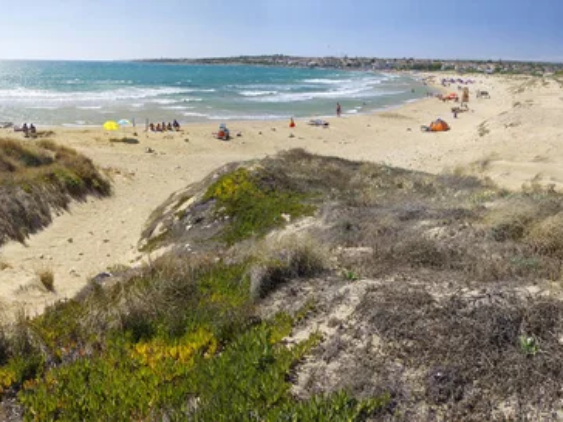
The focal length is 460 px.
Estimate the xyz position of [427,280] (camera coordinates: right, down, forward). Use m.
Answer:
(1.56, 0.76, 5.24)

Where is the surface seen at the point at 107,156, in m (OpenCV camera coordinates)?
(-8.92, -2.78, 22.44)

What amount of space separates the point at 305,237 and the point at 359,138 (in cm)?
2763

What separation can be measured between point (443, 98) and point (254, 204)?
60766 millimetres

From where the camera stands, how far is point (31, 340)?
456cm

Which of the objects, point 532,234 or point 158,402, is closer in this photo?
point 158,402

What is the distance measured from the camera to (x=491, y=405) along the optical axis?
11.6 feet

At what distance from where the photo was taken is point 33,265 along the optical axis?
973 centimetres

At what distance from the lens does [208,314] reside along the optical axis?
15.8 feet

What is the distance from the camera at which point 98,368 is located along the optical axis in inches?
156

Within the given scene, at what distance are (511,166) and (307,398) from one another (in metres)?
17.9

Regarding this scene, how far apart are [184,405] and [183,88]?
259 ft

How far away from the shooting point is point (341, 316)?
15.5 ft

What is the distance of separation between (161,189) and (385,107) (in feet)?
147

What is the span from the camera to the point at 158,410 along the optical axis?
3.45m

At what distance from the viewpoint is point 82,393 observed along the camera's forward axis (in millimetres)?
3650

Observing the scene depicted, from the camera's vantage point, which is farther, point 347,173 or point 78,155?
point 78,155

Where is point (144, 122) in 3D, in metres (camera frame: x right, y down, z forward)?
(-11.92, -7.67, 38.49)

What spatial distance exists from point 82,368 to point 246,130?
32.1 meters

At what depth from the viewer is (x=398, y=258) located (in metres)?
6.11

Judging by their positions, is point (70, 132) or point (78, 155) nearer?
point (78, 155)

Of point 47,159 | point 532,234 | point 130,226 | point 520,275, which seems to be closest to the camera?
point 520,275

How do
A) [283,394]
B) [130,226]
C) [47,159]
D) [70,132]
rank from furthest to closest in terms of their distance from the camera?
[70,132]
[47,159]
[130,226]
[283,394]
